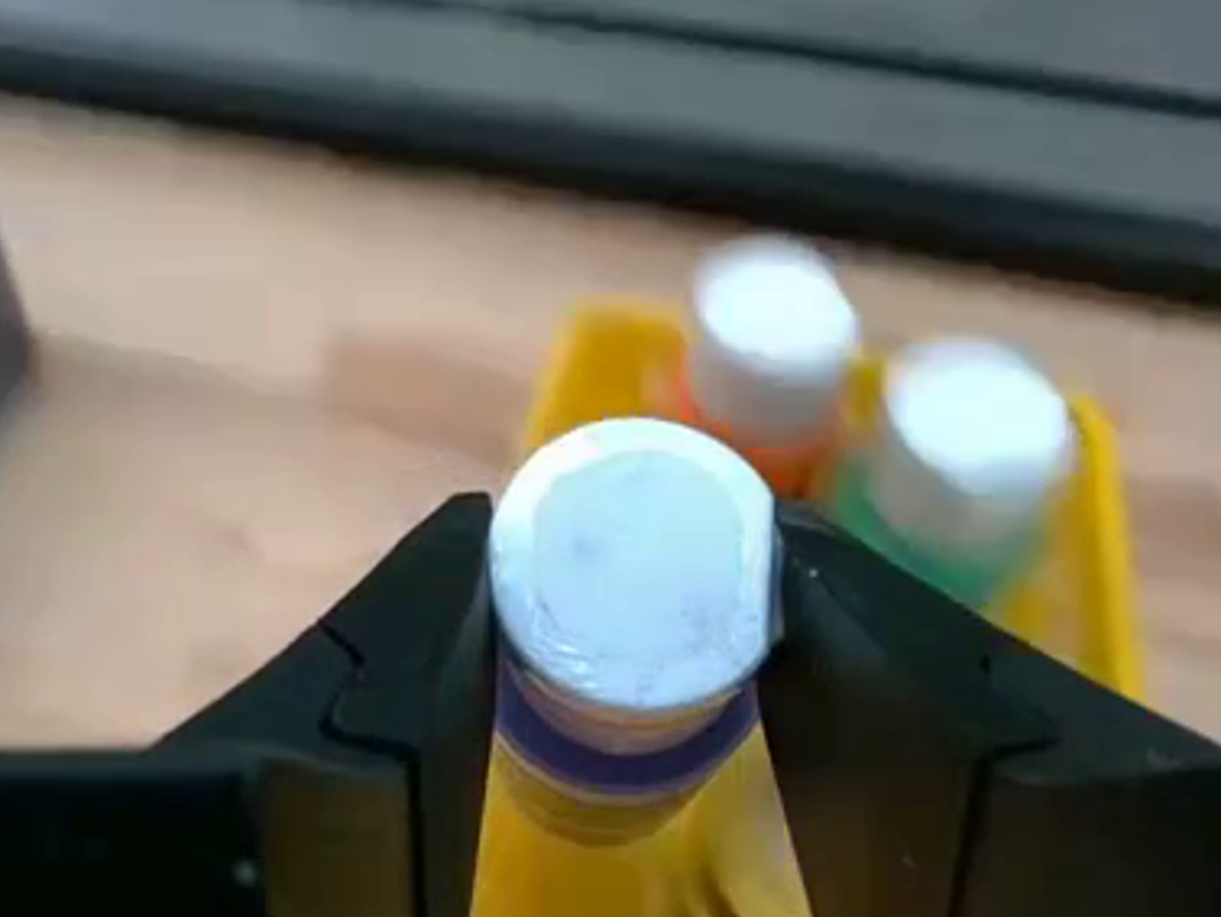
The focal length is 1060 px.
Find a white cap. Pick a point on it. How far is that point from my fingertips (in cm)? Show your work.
Where the fingertips would meet: at (628, 542), depth ≈ 10.9 cm
White cap: at (772, 319), depth ≈ 17.3 cm
Forward = object depth - fingertip depth = 17.3 - 10.9 = 6.4 cm
Right of the fingertips ≈ 3.0 cm
Down from the fingertips ≈ -2.6 cm
Total distance = √(forward² + right² + down²) = √(6.4² + 3.0² + (-2.6)²) = 7.5 cm
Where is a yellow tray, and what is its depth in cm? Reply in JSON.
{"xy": [1067, 610], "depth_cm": 21.4}
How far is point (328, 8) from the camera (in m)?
2.033
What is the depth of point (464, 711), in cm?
7.8
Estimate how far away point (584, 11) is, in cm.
200.8
